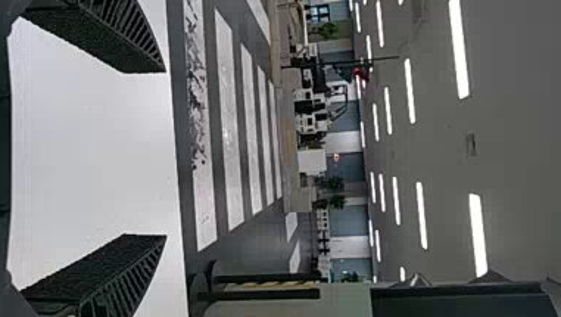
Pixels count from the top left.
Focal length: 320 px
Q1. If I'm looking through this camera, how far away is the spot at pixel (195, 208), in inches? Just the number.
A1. 95.1

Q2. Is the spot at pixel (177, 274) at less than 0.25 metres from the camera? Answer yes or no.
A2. no

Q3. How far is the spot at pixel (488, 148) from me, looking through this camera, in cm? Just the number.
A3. 336.5

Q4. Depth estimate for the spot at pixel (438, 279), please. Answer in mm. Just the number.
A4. 5443

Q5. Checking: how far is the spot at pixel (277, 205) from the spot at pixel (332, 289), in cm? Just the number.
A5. 314.5

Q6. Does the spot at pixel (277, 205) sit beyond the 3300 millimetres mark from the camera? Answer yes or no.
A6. yes

